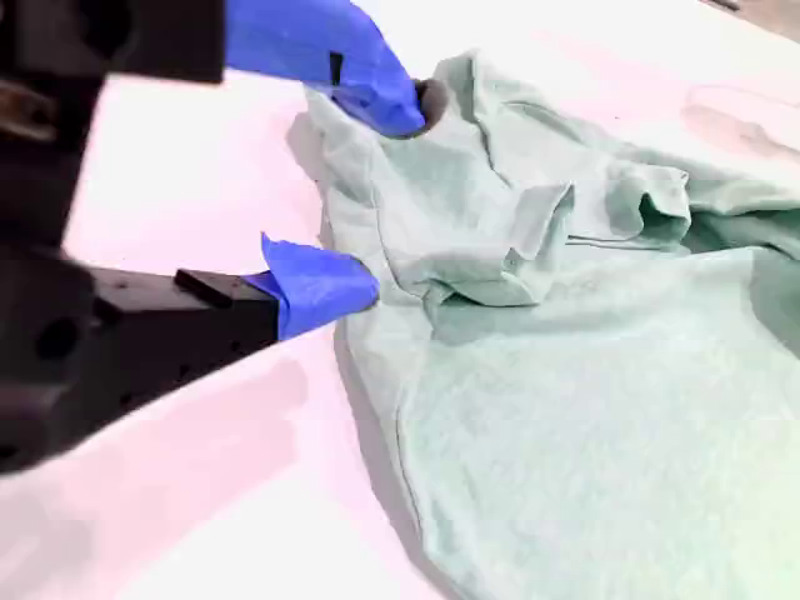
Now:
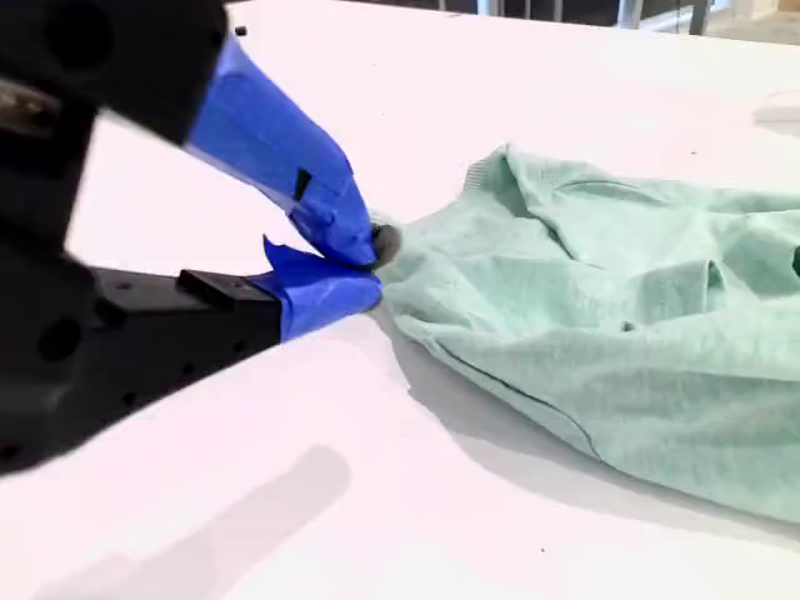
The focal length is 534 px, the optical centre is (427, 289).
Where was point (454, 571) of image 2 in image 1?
[319, 464]
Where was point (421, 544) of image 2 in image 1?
[295, 441]
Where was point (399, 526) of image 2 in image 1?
[278, 425]
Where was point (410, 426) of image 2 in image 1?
[303, 342]
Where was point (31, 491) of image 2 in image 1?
out of view
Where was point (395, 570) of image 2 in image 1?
[269, 459]
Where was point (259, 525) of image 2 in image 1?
[149, 412]
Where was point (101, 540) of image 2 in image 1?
out of view
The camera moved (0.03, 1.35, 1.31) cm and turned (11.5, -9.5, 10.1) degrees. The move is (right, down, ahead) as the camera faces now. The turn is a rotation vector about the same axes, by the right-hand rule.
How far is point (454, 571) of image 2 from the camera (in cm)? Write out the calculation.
Same point in image 1: (319, 464)
Lens distortion: too large to triangulate
Depth: about 11.7 cm
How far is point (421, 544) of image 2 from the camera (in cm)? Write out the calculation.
Same point in image 1: (295, 441)
Lens distortion: too large to triangulate
Depth: about 12.3 cm
